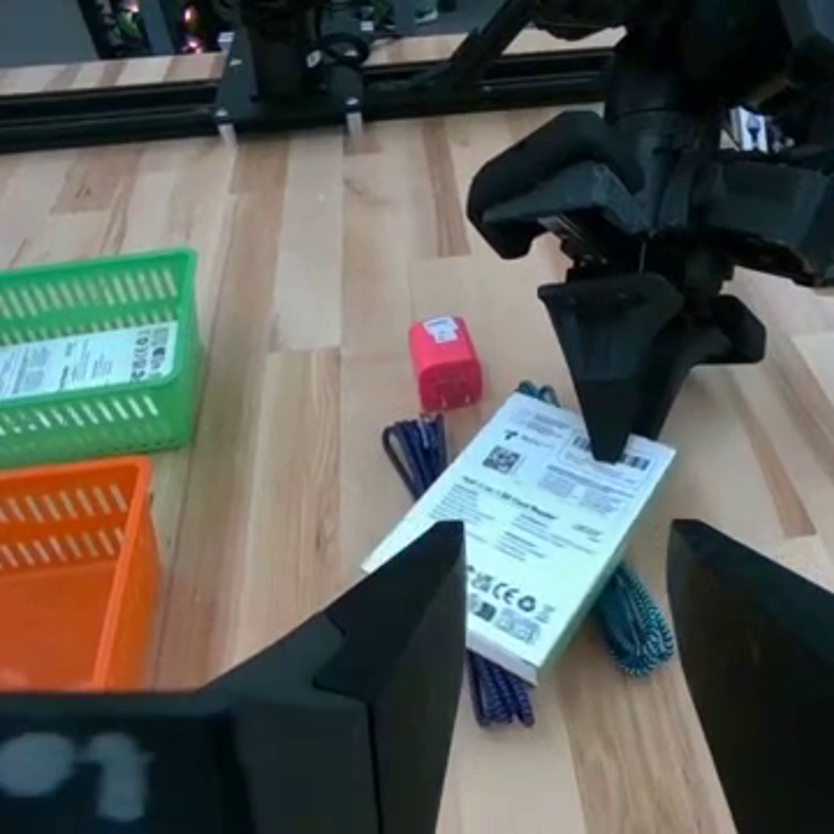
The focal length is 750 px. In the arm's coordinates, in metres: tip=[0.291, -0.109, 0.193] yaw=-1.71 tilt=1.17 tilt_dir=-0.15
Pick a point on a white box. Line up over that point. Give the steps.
White box: at (543, 531)
Where the gripper would land: below the image
Gap right in the image ≈ 0.007 m
Gap up in the image ≈ 0.125 m
Image right, in the arm's axes = (cos(yaw), sin(yaw)) = (cos(-1.71), sin(-1.71)) = (-0.139, -0.990)
Image up, in the arm's axes = (-sin(yaw), cos(yaw)) = (0.990, -0.139)
Move = gap right · image right + gap up · image up = 0.007 · (-0.139, -0.990) + 0.125 · (0.990, -0.139) = (0.123, -0.024) m
Goal = tip + move = (0.291, -0.109) + (0.123, -0.024) = (0.414, -0.133) m
Distance to move = √(0.123² + (-0.024)²) = 0.125 m
Already lined up (within 0.02 m)? 0.125 ≥ 0.02, so no
